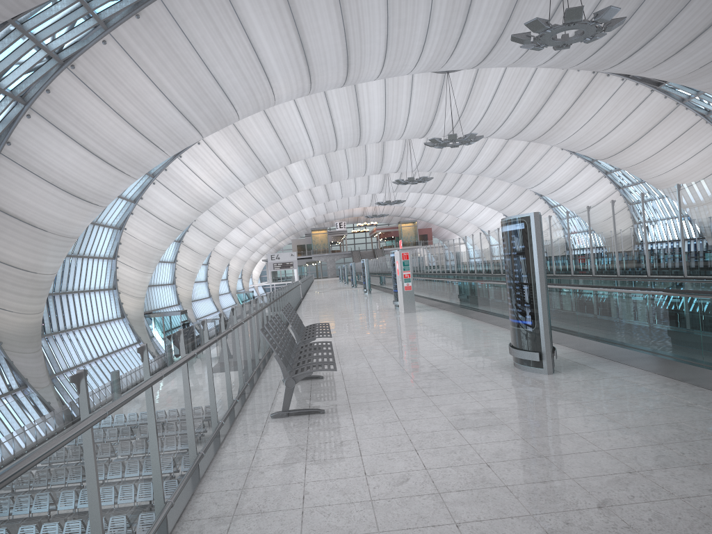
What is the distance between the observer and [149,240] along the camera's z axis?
46.4 meters

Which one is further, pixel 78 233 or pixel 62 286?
pixel 62 286

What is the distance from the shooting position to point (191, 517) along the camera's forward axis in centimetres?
371

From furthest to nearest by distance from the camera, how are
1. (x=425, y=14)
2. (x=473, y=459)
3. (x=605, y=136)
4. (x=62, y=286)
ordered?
(x=605, y=136), (x=62, y=286), (x=425, y=14), (x=473, y=459)

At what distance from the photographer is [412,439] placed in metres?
4.97

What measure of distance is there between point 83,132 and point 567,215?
70.8ft

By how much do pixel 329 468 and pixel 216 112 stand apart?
2780 centimetres

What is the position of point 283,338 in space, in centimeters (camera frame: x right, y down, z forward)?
(-84, 83, 713)

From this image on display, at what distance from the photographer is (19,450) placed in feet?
6.97

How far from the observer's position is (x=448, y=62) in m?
32.9

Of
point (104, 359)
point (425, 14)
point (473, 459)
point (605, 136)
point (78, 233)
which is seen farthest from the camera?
point (605, 136)

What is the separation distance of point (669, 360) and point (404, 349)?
462cm

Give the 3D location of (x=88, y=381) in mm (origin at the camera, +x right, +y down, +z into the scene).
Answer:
(-1208, 517, 2786)

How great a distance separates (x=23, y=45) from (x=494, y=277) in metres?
17.8

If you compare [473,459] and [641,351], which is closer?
[473,459]

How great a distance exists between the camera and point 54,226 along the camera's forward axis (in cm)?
2890

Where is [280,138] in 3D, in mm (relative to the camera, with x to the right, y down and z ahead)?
(-5523, -9392, 45142)

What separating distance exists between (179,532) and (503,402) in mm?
3431

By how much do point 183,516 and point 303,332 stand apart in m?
6.66

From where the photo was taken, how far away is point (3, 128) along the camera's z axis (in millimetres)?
24043

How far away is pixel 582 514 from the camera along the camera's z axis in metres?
3.29

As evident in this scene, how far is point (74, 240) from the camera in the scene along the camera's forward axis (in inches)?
1248

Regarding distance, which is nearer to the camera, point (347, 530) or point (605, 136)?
point (347, 530)
